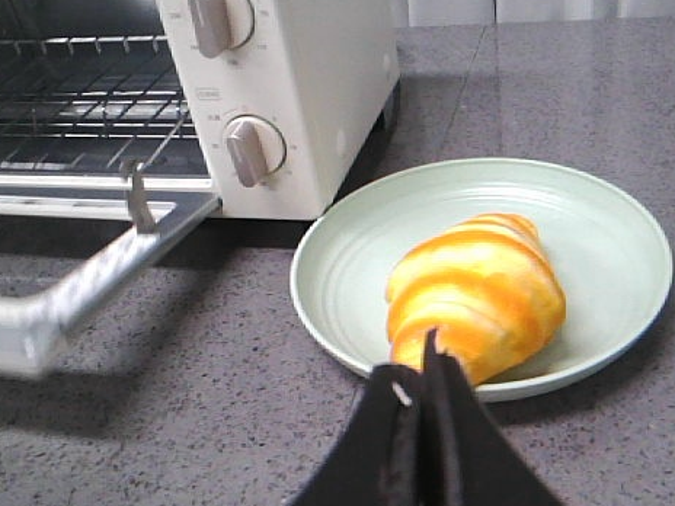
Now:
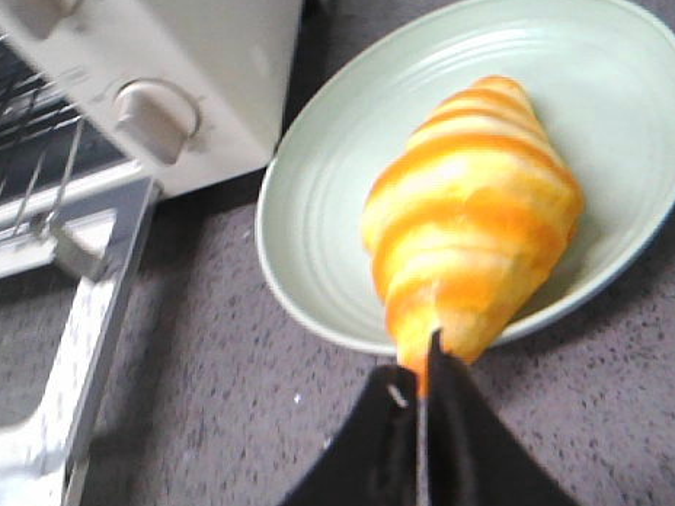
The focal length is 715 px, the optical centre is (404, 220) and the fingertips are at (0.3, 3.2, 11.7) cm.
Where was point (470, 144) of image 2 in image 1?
[499, 241]
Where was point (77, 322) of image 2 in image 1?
[112, 252]
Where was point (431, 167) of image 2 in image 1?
[464, 247]
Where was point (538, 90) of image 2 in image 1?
[547, 241]
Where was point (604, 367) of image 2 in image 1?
[542, 449]
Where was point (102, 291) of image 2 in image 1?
[144, 240]
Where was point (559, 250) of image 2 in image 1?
[536, 346]
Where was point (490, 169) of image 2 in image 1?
[509, 262]
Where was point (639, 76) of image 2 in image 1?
[627, 256]
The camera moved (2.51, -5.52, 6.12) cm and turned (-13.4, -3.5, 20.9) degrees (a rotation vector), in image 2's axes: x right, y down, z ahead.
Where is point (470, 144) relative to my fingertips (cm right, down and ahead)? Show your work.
In image 1: (499, 241)
Lens distortion: small
Without the rotation = (499, 241) rotated by (13.4, 3.5, -20.9) degrees = (516, 30)
Parallax in y = 30 - 144 = -114 px
Pixels from centre = 30 - 220 = -190 px
Depth = (focal length * move down - pixels from centre * move ahead) / parallax = (715 * (-5.52) - (-190) * 6.12) / (-114) = (-3946.8 - (-1162.8)) / (-114) = -2784 / (-114) = 24.4 cm
Right of the camera = (x - centre x) * depth / focal length = (470 - 404) * 24.4 / 715 = 2.3 cm
Down from the camera = (y - centre y) * depth / focal length = (144 - 220) * 24.4 / 715 = -2.6 cm
Offset = (right, down, depth) - fingertips = (2.3, -2.6, 24.4) - (0.3, 3.2, 11.7) = (2.0, -5.8, 12.7) cm
Would the fingertips close on that exact spot? no
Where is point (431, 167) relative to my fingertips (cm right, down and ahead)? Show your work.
In image 1: (464, 247)
Lens distortion: small
Without the rotation = (464, 247) rotated by (13.4, 3.5, -20.9) degrees = (484, 49)
Parallax in y = 49 - 167 = -118 px
Pixels from centre = 49 - 220 = -171 px
Depth = (focal length * move down - pixels from centre * move ahead) / parallax = (715 * (-5.52) - (-171) * 6.12) / (-118) = (-3946.8 - (-1046.52)) / (-118) = -2900.28 / (-118) = 24.6 cm
Right of the camera = (x - centre x) * depth / focal length = (431 - 404) * 24.6 / 715 = 0.9 cm
Down from the camera = (y - centre y) * depth / focal length = (167 - 220) * 24.6 / 715 = -1.8 cm
Offset = (right, down, depth) - fingertips = (0.9, -1.8, 24.6) - (0.3, 3.2, 11.7) = (0.6, -5.0, 12.9) cm
Would the fingertips close on that exact spot? no
